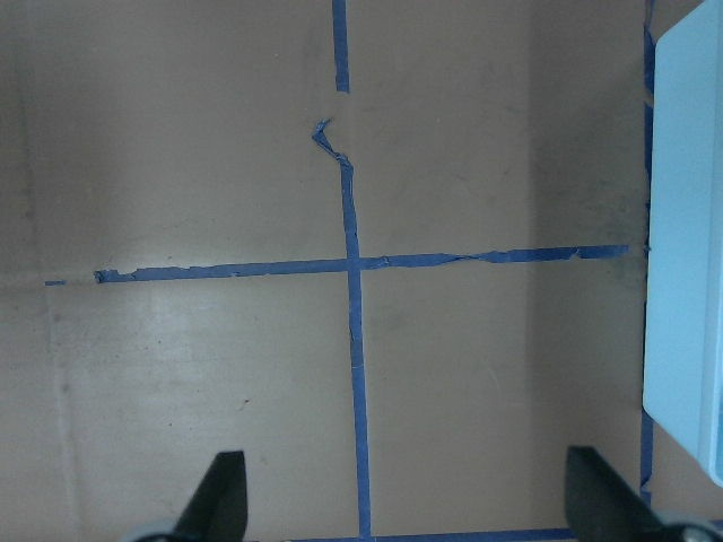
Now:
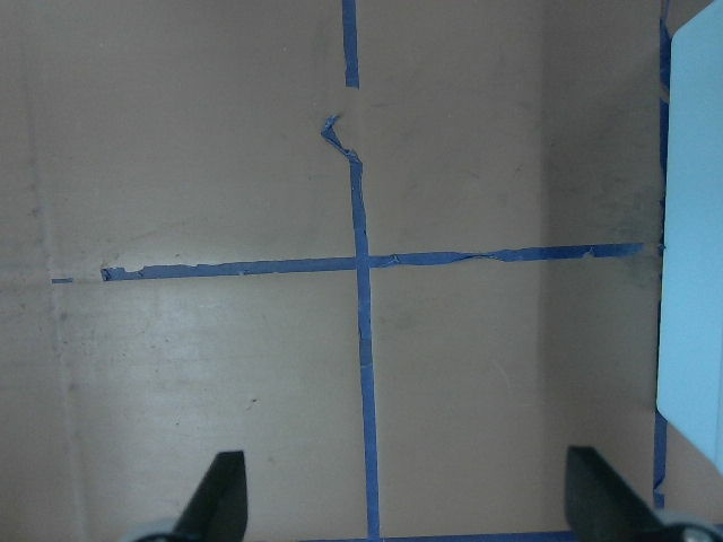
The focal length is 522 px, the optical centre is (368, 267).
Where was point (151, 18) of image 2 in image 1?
[144, 23]
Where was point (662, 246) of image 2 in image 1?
[647, 248]
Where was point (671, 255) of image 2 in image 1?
[656, 257]
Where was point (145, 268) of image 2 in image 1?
[138, 270]
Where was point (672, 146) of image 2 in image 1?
[657, 149]
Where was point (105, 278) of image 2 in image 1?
[98, 280]
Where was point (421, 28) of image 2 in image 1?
[411, 34]
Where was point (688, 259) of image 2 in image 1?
[672, 260]
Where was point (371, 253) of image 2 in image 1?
[361, 255]
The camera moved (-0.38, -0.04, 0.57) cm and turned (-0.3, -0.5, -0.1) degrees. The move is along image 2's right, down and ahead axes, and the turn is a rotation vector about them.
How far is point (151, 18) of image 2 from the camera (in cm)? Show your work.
In image 1: (144, 23)
Lens distortion: small
With the camera's turn undone = (144, 23) rotated by (0.3, 0.5, 0.1) degrees = (149, 20)
Shift in x = 149 − 151 = -2 px, too small to triangulate
Depth ≈ 39.4 cm
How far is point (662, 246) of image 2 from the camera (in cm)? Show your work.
In image 1: (647, 248)
Lens distortion: small
With the camera's turn undone = (647, 248) rotated by (0.3, 0.5, 0.1) degrees = (653, 246)
Shift in x = 653 − 662 = -9 px, too small to triangulate
Depth ≈ 40.9 cm
